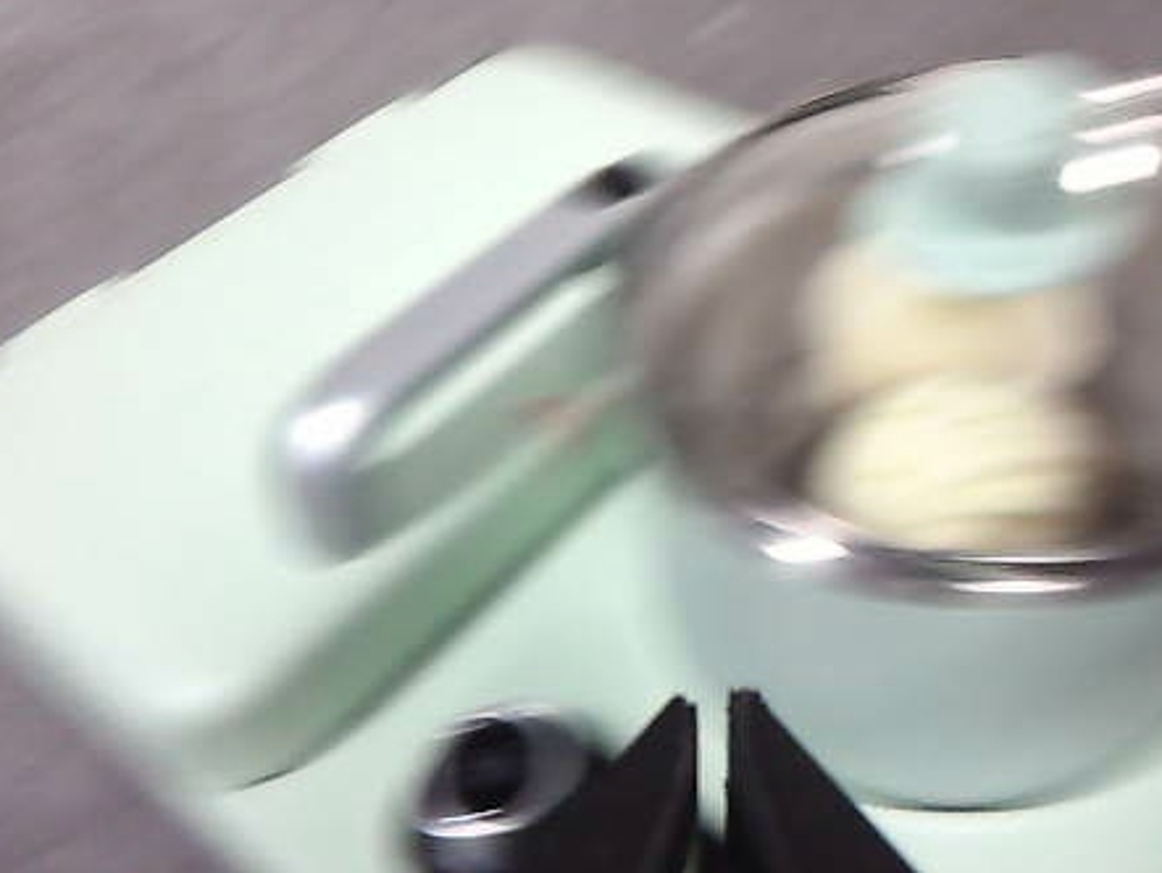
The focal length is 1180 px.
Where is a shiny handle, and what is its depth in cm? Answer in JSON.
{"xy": [332, 422], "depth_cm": 27.4}
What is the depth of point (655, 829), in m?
0.092
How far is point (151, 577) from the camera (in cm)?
29.4
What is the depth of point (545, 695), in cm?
29.8
